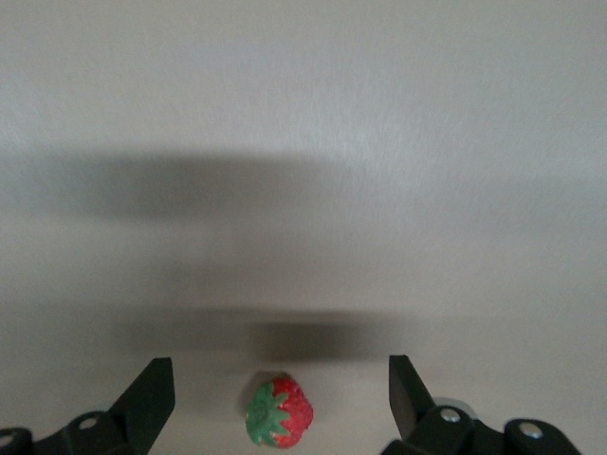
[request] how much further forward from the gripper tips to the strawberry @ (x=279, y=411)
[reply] Approximately 0.6 centimetres
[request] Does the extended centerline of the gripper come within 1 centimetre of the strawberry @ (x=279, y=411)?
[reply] No
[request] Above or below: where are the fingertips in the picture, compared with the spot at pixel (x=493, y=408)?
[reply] Above
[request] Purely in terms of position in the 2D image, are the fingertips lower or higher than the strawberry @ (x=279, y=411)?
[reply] Higher
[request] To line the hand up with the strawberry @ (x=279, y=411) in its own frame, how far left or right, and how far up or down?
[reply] 0.2 centimetres left, 2.8 centimetres down
